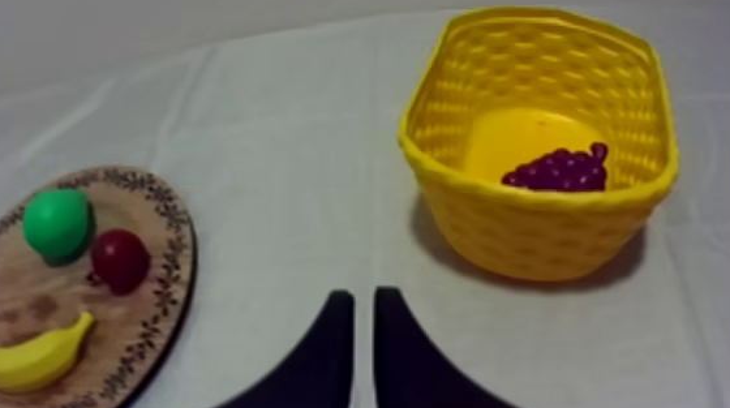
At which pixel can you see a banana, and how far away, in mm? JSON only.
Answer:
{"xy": [26, 352], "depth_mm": 319}

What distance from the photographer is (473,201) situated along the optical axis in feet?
0.935

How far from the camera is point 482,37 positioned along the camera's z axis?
1.377 ft

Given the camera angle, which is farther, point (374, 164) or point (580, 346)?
point (374, 164)

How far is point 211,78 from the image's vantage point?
58.7cm

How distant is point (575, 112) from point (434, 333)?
0.255 m

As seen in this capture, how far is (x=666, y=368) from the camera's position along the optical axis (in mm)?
284

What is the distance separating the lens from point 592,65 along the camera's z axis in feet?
1.341

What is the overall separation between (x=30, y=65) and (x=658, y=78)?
0.837 m

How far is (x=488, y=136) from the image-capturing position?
0.450 m

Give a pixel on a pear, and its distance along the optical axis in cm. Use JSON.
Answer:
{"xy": [59, 223], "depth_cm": 38.3}

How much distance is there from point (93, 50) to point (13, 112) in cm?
16.3

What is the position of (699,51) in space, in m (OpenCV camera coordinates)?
(0.421, -0.191, 0.517)

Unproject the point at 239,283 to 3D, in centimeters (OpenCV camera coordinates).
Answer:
(-9.7, 6.2, 38.1)

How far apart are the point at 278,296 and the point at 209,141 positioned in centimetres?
21.3

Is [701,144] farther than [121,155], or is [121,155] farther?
[121,155]

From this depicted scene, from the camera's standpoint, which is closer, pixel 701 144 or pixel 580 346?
pixel 580 346

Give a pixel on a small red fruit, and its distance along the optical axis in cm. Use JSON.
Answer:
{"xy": [120, 261], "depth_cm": 36.5}

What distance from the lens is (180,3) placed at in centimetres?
61.7

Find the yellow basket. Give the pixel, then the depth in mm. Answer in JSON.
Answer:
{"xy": [539, 223], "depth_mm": 280}

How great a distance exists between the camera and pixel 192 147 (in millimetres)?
503
